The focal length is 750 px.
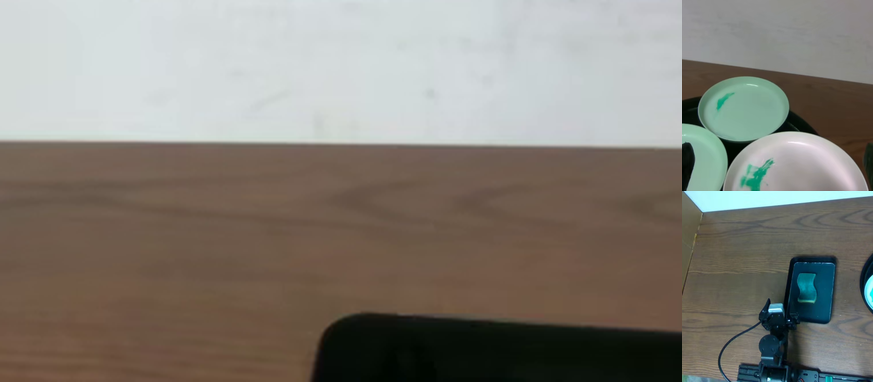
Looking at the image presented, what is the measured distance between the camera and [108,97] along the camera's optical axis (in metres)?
0.612

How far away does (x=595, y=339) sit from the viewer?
0.331 m

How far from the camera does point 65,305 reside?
42.2 cm

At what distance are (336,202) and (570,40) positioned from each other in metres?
0.210

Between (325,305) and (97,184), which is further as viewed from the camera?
(97,184)

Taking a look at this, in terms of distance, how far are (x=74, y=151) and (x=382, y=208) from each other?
273 millimetres

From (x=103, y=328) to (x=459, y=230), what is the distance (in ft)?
0.767

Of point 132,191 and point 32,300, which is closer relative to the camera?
point 32,300

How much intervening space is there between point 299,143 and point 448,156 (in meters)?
0.121

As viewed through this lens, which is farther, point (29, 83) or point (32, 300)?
point (29, 83)

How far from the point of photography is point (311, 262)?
1.513 feet

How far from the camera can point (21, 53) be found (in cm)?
60.0

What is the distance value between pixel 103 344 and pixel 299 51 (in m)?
0.288

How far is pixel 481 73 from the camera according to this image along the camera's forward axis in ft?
1.910

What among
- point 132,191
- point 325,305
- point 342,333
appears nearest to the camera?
point 342,333

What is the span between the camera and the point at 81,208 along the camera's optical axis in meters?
0.528

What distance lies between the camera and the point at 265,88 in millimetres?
600

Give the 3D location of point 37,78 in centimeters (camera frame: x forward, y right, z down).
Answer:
(60.9, -25.0, -9.2)

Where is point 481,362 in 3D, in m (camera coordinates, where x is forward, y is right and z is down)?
(0.342, 0.064, 0.080)

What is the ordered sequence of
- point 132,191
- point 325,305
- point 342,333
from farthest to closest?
point 132,191, point 325,305, point 342,333

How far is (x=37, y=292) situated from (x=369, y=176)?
251mm

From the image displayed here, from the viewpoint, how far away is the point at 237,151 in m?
0.610

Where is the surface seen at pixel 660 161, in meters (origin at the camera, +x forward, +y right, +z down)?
(0.582, 0.239, -0.021)
